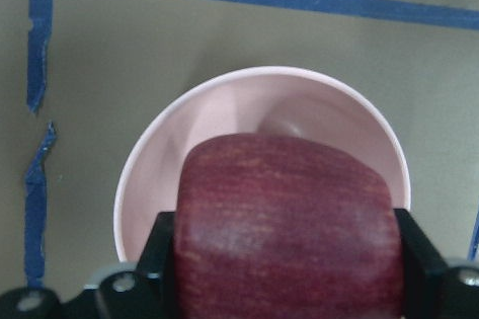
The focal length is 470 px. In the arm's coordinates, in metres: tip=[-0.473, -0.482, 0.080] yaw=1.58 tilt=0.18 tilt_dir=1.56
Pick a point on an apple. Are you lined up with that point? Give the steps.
Apple: at (290, 263)
Where the gripper would land: (281, 235)
Gap right in the image ≈ -0.006 m
Gap up in the image ≈ 0.009 m, ignoring height (the point only appears below the landing spot because of the viewpoint)
Image right, in the arm's axes = (cos(yaw), sin(yaw)) = (cos(1.58), sin(1.58)) = (-0.009, 1.000)
Image up, in the arm's axes = (-sin(yaw), cos(yaw)) = (-1.000, -0.009)
Move = gap right × image right + gap up × image up = -0.006 × (-0.009, 1.000) + 0.009 × (-1.000, -0.009) = (-0.009, -0.006) m
Target = tip + move = (-0.473, -0.482) + (-0.009, -0.006) = (-0.482, -0.488) m
Length of the move = √((-0.009)² + (-0.006)²) = 0.011 m
Lined up (within 0.02 m)? 0.011 < 0.02, so yes
